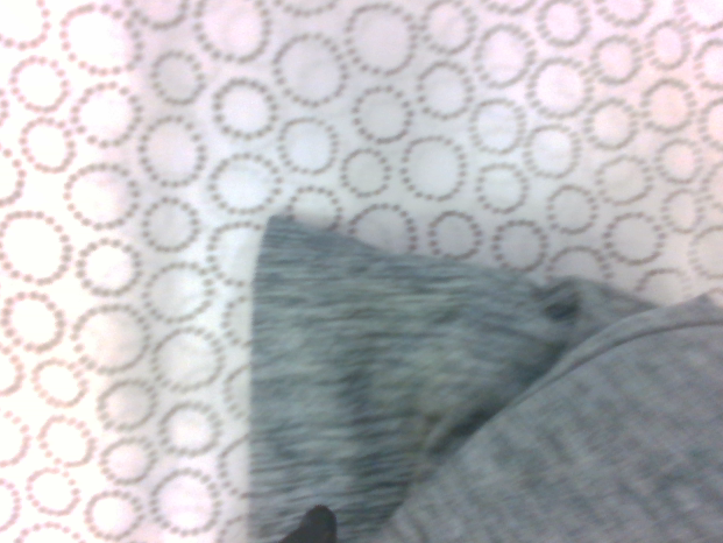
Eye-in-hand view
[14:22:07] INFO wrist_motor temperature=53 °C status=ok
**Question:** How far does the camera sit from point <367, 479>, in centimetres? Round it. Number only.
**Answer:** 18

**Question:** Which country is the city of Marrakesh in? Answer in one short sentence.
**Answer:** Marrakesh is in Morocco.

**Question:** In this picture, how far from the camera is the clothes at <453, 415>, in centimetres? Round it. Number only.
**Answer:** 18

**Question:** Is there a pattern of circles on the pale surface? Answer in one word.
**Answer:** Yes

**Question:** what depth is point <527, 312> at
(Unit: centimetres) Round it. Number only.
**Answer:** 18

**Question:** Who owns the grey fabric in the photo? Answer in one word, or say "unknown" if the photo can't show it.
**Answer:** Unknown

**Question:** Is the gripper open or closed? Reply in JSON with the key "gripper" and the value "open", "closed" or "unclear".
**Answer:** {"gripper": "unclear"}

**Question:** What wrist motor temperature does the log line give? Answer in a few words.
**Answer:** 53 °C

